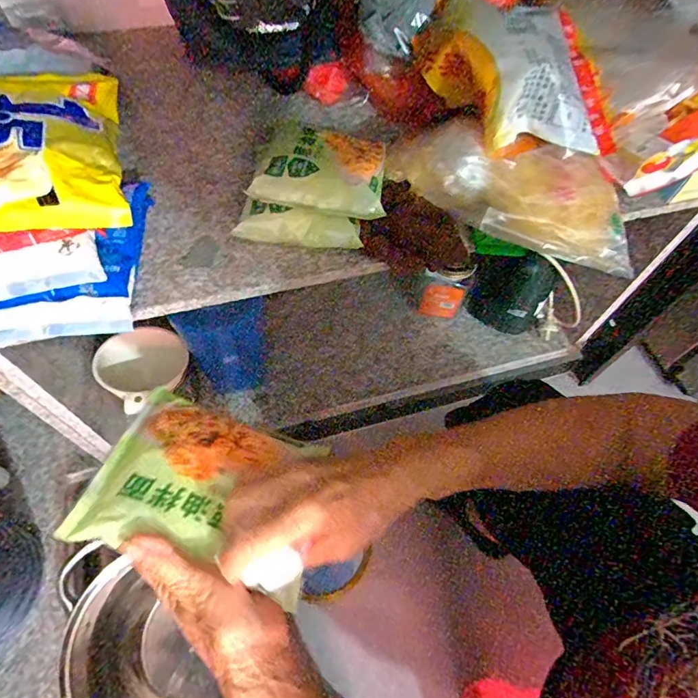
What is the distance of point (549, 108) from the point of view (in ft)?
1.463

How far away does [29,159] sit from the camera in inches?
13.21

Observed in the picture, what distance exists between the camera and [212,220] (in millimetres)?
498

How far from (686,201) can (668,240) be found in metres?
0.074

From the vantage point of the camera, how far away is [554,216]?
46.5 centimetres

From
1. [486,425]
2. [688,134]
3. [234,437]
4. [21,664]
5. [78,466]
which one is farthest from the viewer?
[78,466]

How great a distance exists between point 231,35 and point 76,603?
2.361 ft

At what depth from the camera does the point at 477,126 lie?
0.451m

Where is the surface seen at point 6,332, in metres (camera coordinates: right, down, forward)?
(-0.307, -0.015, 0.414)

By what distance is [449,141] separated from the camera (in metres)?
0.462

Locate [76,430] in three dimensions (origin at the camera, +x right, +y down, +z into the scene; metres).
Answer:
(-0.344, 0.103, 0.585)

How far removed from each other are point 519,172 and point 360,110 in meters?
0.252

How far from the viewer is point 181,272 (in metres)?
0.463

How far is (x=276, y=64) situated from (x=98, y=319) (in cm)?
41.4

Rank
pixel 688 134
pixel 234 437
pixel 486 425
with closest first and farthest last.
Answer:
pixel 234 437 < pixel 486 425 < pixel 688 134

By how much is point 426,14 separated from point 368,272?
290 millimetres

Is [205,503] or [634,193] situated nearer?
[205,503]

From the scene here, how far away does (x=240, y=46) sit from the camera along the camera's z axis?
0.597 metres

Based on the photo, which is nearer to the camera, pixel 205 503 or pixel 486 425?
pixel 205 503

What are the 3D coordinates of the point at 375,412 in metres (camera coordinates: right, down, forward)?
(0.046, 0.110, 0.807)

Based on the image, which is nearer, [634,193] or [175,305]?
[175,305]

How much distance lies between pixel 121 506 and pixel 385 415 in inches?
21.42

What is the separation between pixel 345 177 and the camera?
0.451 meters
